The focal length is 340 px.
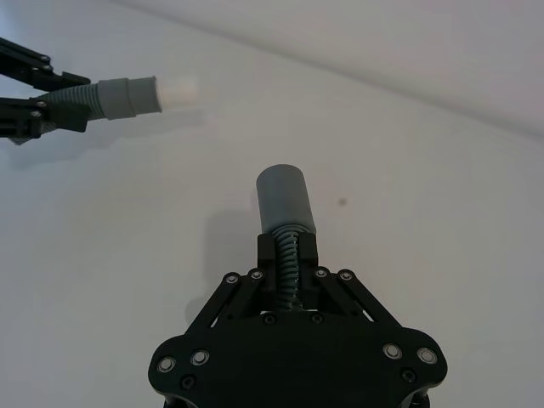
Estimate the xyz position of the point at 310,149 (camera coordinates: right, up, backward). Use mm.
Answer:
(31, 47, -285)

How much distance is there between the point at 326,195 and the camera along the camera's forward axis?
0.26 meters

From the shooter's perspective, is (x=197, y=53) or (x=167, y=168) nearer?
(x=167, y=168)

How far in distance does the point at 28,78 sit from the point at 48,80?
0.01m

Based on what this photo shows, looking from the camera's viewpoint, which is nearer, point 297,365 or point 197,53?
point 297,365

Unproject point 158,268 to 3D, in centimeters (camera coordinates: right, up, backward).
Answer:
(-7.4, -4.1, -21.3)

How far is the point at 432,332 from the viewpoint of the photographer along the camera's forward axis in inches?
7.81

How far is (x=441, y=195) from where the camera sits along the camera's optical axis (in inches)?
10.31

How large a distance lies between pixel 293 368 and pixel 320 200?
0.553ft

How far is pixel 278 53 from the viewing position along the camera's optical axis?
1.247 ft

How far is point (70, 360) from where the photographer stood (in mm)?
178

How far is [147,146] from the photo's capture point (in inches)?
10.75

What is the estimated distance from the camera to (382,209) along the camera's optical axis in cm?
25.1

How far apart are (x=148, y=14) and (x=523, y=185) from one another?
0.45 m

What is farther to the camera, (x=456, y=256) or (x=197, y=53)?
(x=197, y=53)

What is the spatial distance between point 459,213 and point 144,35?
375 millimetres

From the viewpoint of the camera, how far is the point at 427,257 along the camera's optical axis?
229mm

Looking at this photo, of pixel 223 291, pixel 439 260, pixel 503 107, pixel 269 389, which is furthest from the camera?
pixel 503 107

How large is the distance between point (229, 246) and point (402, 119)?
0.21 m

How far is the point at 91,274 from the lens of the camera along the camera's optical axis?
0.680ft

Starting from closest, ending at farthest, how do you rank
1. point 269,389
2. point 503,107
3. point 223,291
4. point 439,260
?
point 269,389 < point 223,291 < point 439,260 < point 503,107

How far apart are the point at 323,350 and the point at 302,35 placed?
1.140ft

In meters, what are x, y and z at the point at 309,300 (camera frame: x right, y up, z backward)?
(0.016, -0.042, -0.144)
